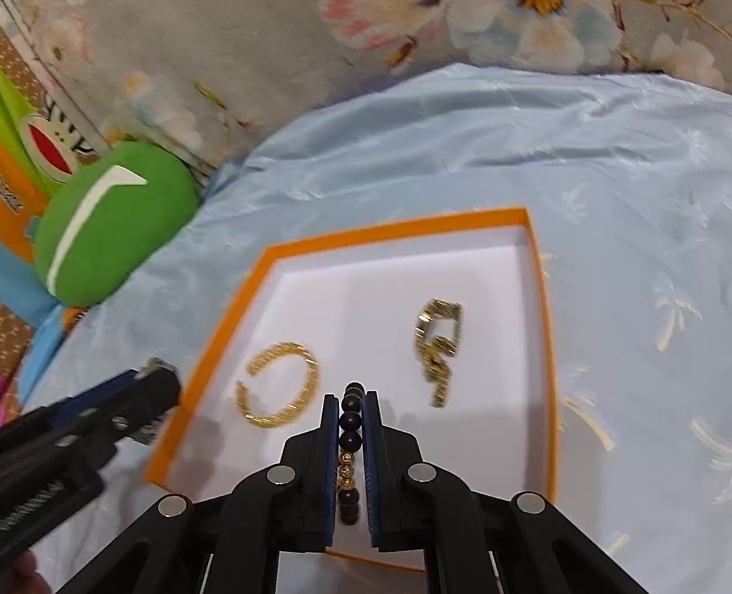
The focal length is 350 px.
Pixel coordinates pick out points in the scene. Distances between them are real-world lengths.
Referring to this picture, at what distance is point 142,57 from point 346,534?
0.638 meters

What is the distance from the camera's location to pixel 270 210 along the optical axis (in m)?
0.411

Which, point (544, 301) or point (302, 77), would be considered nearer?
point (544, 301)

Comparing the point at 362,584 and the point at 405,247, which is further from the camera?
the point at 405,247

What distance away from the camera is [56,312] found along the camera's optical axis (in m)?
0.459

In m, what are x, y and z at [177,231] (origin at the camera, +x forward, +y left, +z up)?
(0.517, 0.310, 0.114)

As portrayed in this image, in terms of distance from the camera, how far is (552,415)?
11.9 centimetres

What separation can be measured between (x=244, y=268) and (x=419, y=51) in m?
0.340

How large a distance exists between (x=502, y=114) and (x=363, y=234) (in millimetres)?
209

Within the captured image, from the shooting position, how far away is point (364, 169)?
37.7cm

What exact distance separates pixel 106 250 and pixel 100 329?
0.143 metres

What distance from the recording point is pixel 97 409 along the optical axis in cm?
9.4

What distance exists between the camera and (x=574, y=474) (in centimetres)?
11.8

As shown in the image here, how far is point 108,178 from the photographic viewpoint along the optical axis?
478 mm

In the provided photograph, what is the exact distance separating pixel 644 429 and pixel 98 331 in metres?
0.595

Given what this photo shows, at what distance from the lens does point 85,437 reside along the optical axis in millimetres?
79

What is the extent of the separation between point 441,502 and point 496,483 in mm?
90

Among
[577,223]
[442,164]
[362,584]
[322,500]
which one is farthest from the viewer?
[442,164]

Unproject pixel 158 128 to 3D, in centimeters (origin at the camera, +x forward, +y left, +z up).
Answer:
(48.9, 35.9, 30.5)

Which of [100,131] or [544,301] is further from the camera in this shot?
[100,131]

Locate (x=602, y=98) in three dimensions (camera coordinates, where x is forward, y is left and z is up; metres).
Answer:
(0.256, -0.242, 0.207)

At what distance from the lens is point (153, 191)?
0.501 m

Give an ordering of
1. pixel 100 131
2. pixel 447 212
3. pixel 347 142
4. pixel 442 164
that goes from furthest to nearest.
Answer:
pixel 100 131 > pixel 347 142 > pixel 442 164 > pixel 447 212
